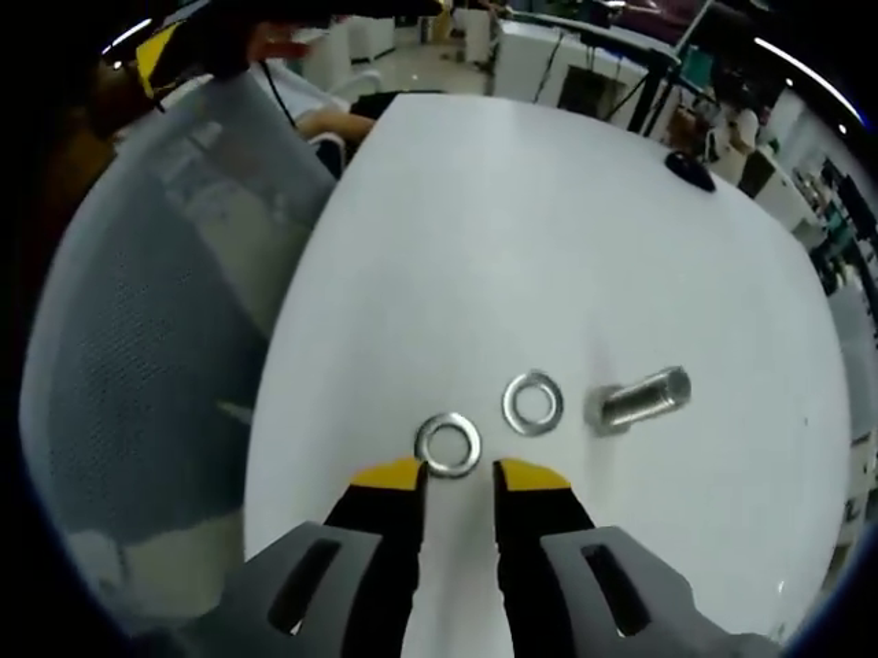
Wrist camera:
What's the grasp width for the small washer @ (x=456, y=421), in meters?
0.034
